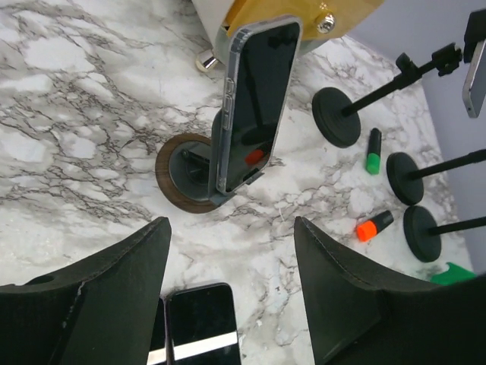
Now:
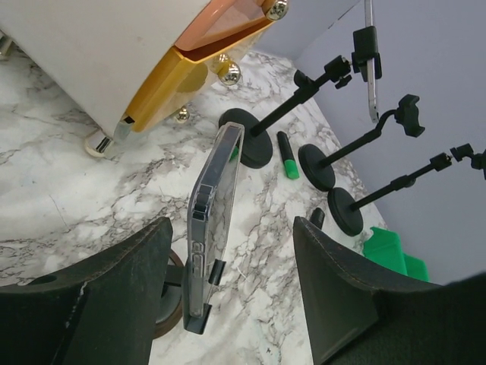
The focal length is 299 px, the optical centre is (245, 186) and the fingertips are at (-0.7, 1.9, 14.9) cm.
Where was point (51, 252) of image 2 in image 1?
[144, 114]
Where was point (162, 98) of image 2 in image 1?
[250, 11]
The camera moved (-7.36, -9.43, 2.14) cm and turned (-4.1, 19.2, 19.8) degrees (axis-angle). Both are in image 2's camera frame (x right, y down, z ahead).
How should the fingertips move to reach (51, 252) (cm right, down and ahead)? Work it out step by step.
Match in image 1: (144, 114)
Lens distortion: small
Without the rotation = (144, 114) rotated by (4.1, -19.2, -19.8) degrees = (-18, 141)
Shift in y = 141 - 252 = -111 px
Pixels from centre = 141 - 186 = -45 px
Depth = (focal length * move down - pixels from centre * move ahead) / shift = (299 * (-9.43) - (-45) * 2.14) / (-111) = (-2819.57 - (-96.3)) / (-111) = -2723.27 / (-111) = 24.5 cm
Right of the camera ≈ -16.2 cm
Down from the camera ≈ 5.5 cm
Offset = (right, down, depth) - fingertips = (-16.2, 5.5, 24.5) - (-0.7, 1.9, 14.9) = (-15.5, 3.6, 9.6) cm
Between the fingers? no
